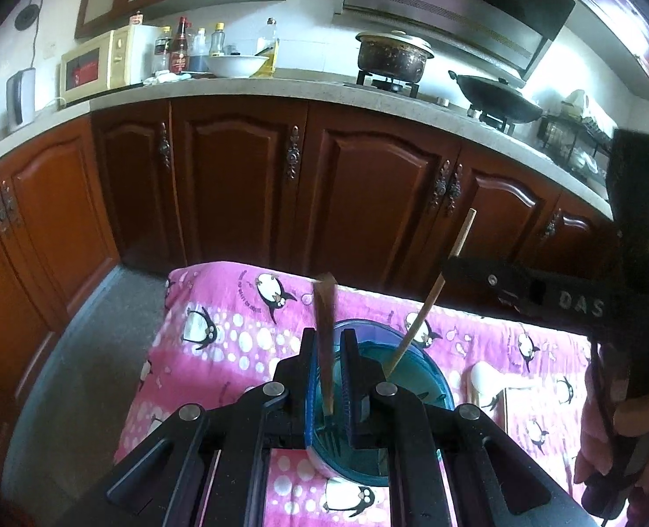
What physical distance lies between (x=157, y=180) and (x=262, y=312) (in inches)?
27.71

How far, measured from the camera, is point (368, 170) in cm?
67.3

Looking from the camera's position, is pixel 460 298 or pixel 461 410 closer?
pixel 461 410

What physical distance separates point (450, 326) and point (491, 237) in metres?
0.569

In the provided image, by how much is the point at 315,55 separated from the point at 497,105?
755 mm

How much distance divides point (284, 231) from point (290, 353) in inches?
22.17

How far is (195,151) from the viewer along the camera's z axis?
676 millimetres

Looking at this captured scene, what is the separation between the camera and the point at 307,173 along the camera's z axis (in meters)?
0.698

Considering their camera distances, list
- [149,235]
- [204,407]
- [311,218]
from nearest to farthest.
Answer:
[204,407], [311,218], [149,235]

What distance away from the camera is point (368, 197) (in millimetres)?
722

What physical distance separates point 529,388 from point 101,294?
4.635ft

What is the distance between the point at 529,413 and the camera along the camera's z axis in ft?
0.873

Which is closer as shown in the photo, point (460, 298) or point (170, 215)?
point (170, 215)

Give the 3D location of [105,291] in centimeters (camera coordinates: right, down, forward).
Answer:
(-96.5, 11.1, 89.9)

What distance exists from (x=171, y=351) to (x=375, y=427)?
0.299 metres

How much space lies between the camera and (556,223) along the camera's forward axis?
0.654 meters

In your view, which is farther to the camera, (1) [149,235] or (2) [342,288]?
(1) [149,235]

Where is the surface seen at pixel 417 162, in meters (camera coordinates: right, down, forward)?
(0.241, -0.264, 0.643)

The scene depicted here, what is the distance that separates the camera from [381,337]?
0.685 ft

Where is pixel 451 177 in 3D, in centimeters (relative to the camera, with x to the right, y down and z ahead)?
(34.1, -23.4, 64.9)

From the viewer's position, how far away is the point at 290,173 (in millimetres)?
701

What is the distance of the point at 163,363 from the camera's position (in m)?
0.269

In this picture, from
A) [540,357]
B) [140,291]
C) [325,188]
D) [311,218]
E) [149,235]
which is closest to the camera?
[540,357]
